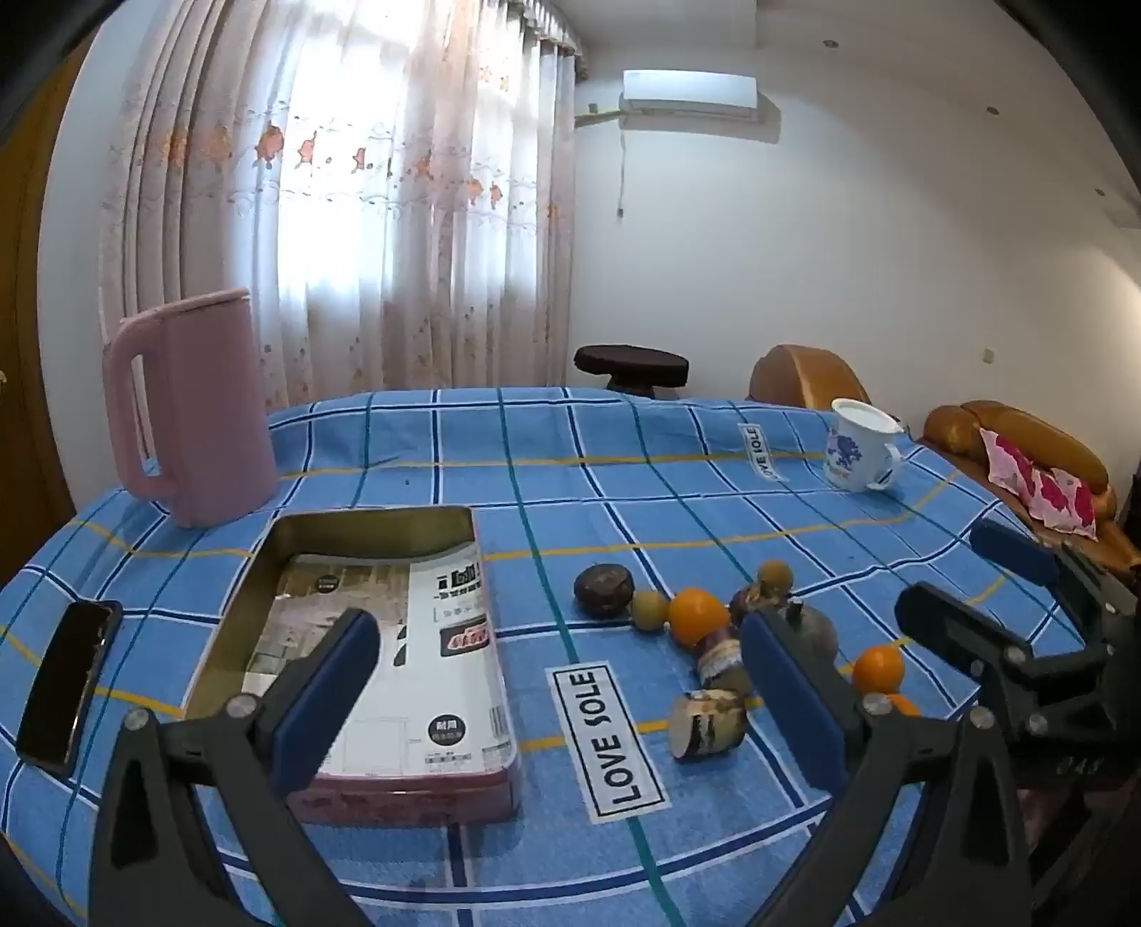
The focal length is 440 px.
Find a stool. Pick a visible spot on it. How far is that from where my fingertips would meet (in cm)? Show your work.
Where the fingertips would meet: pixel (557, 601), depth ≈ 13.1 cm
Stool: pixel (635, 371), depth ≈ 206.7 cm
Forward = object depth - fingertip depth = 206.7 - 13.1 = 193.6 cm
Right of the fingertips ≈ 38.2 cm
Down from the fingertips ≈ -60.3 cm
Straight-line distance = √(forward² + right² + down²) = √(193.6² + 38.2² + (-60.3)²) = 206.3 cm
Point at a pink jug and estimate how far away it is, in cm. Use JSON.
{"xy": [196, 346], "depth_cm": 26.5}
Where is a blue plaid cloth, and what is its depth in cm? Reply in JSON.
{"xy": [572, 480], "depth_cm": 44.0}
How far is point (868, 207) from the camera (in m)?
1.677
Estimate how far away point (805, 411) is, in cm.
56.5
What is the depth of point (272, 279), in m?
0.806
